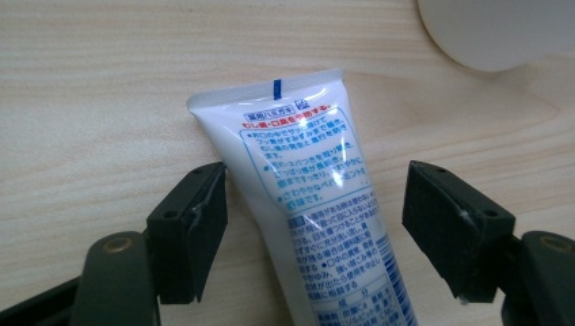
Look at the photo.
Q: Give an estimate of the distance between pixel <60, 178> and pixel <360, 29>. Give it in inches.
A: That's roughly 5.2 inches.
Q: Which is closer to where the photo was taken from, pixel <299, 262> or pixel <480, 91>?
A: Looks like pixel <299, 262>.
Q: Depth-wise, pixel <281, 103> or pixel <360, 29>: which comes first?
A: Pixel <281, 103> is closest.
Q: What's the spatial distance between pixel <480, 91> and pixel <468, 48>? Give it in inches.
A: About 1.1 inches, straight-line.
